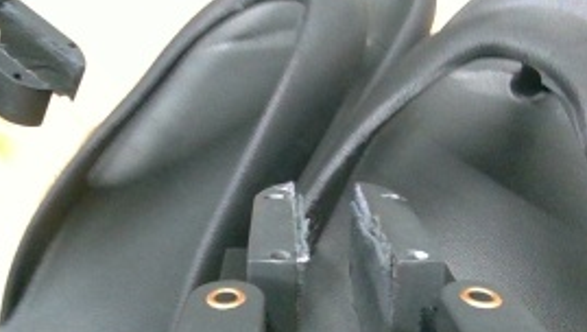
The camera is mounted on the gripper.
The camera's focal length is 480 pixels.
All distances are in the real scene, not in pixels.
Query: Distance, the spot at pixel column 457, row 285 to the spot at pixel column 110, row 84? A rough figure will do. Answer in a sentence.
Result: Between the spot at pixel column 457, row 285 and the spot at pixel column 110, row 84, the distance is 250 mm.
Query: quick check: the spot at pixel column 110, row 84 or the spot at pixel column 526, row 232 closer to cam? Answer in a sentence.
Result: Comparing the spot at pixel column 110, row 84 with the spot at pixel column 526, row 232, the nearer to the camera is the spot at pixel column 526, row 232.
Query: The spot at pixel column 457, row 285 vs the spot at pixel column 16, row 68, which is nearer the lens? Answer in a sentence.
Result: Between the spot at pixel column 457, row 285 and the spot at pixel column 16, row 68, the one that comes first in depth is the spot at pixel column 457, row 285.
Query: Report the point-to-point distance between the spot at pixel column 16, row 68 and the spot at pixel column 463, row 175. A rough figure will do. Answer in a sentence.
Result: The 3D distance between the spot at pixel column 16, row 68 and the spot at pixel column 463, row 175 comes to 169 mm.
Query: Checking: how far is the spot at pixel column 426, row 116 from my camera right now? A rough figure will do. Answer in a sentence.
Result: The depth of the spot at pixel column 426, row 116 is 187 mm.
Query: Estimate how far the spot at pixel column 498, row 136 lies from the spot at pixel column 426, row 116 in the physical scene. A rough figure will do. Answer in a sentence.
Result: Taking depth into account, the spot at pixel column 426, row 116 and the spot at pixel column 498, row 136 are 27 mm apart.
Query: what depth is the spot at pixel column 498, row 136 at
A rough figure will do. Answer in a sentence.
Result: The spot at pixel column 498, row 136 appears at a camera distance of 174 mm.
